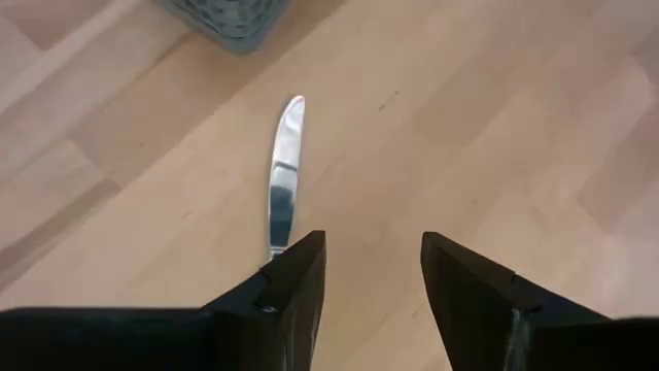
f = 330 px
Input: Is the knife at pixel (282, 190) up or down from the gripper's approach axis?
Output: The gripper should go down.
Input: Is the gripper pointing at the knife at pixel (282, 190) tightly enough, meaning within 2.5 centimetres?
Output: no
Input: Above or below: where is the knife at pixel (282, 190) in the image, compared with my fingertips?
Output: In the image, the knife at pixel (282, 190) is above the fingertips.
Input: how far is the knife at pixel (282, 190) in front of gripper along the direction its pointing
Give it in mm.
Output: 118 millimetres or so.
